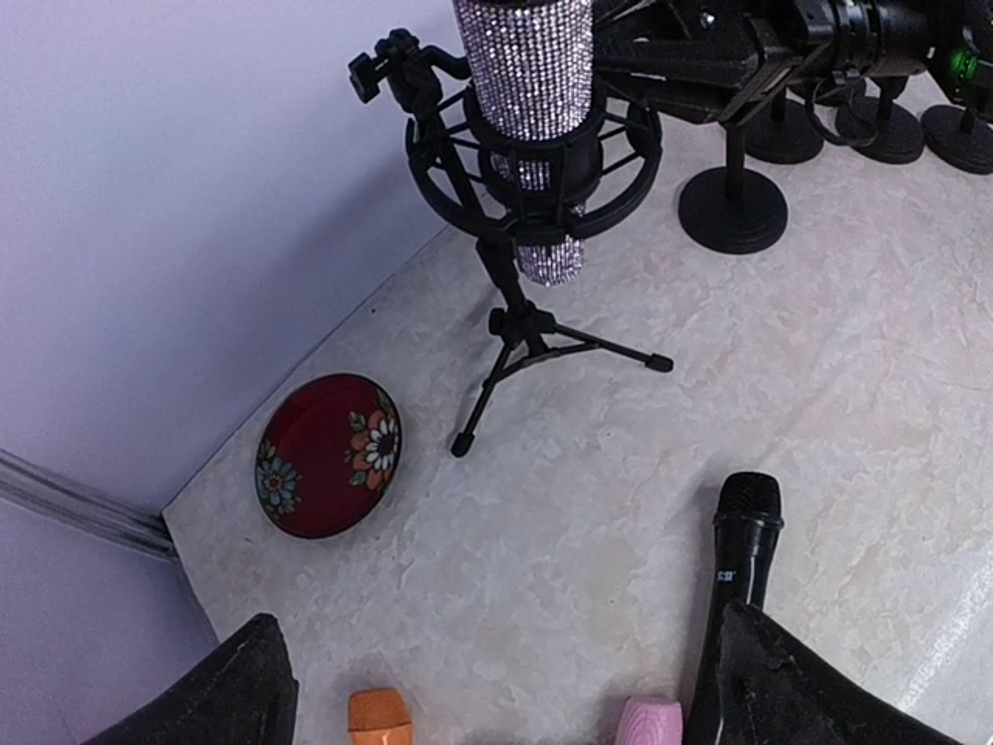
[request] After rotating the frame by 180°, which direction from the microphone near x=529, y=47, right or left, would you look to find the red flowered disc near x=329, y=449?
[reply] right
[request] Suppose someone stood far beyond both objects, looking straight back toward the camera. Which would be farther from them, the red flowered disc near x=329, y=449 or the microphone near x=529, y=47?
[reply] the microphone
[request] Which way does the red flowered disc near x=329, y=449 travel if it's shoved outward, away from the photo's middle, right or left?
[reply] left
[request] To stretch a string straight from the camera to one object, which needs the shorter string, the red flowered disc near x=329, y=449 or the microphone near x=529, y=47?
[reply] the microphone
